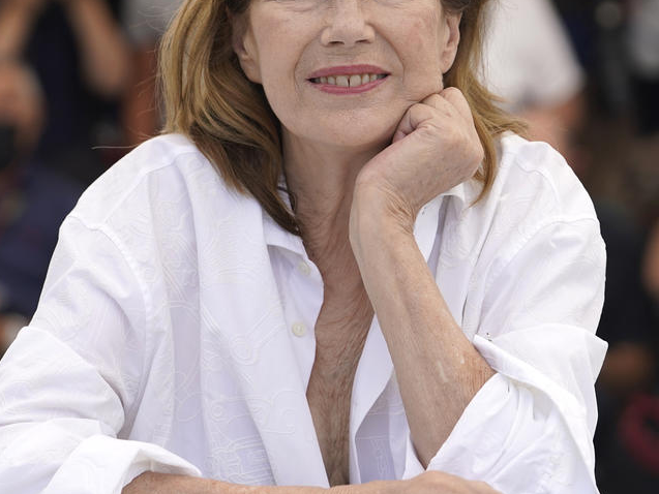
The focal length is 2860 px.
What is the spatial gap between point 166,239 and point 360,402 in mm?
372

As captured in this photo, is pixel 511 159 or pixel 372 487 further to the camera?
pixel 511 159

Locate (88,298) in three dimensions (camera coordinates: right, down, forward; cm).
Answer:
(-32, 7, 375)

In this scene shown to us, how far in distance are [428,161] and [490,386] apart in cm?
50

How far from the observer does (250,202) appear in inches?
160

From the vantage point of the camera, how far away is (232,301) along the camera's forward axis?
397 cm

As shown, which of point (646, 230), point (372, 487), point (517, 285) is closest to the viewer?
point (372, 487)

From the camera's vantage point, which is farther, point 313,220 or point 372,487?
point 313,220

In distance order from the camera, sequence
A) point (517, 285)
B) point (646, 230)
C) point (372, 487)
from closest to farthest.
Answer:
point (372, 487)
point (517, 285)
point (646, 230)

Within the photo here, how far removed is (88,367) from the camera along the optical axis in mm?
3646

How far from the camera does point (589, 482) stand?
3.38 meters

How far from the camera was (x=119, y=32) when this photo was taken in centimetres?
905

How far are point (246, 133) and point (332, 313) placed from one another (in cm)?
31

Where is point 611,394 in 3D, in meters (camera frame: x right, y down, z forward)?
(0.78, 0.41, 7.87)

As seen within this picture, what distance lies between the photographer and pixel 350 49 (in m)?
3.91

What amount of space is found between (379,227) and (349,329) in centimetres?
34

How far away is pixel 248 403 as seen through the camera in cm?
390

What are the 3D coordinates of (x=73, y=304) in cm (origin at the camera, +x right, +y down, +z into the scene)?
(-33, 7, 374)

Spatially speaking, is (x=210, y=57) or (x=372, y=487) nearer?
(x=372, y=487)

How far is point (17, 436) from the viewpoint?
3.46 meters

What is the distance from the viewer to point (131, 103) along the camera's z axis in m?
8.93

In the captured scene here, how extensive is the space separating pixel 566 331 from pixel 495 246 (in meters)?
0.33

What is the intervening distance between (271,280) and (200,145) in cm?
30
